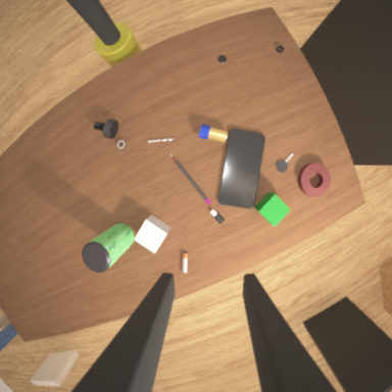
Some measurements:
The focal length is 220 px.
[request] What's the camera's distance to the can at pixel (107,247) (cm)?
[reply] 33.0 cm
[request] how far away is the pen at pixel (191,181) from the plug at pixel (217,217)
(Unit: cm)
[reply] 8.5 cm
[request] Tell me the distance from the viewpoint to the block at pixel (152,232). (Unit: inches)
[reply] 15.8 in
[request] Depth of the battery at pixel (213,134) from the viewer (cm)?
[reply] 39.7 cm
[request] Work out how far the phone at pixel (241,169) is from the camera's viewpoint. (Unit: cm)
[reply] 41.9 cm
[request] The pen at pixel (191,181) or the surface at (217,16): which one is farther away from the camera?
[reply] the surface at (217,16)
